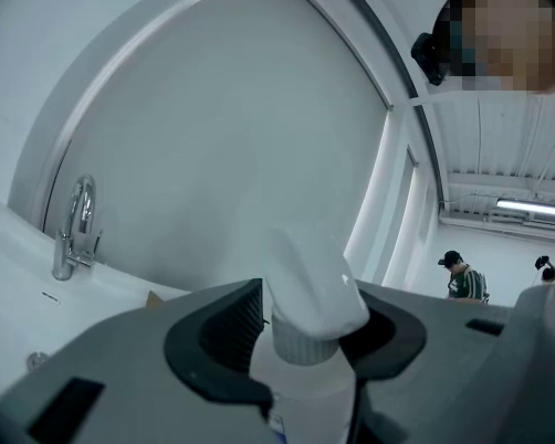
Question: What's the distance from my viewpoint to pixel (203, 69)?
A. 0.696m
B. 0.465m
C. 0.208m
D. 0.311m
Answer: B

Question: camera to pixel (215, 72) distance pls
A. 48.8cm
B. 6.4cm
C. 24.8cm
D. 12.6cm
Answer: A

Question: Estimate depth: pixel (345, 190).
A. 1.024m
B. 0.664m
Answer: A

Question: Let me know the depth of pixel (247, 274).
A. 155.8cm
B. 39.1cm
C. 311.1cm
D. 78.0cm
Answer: D

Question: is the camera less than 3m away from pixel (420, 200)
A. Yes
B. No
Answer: A

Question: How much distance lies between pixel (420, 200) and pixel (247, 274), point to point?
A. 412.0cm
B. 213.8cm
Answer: B

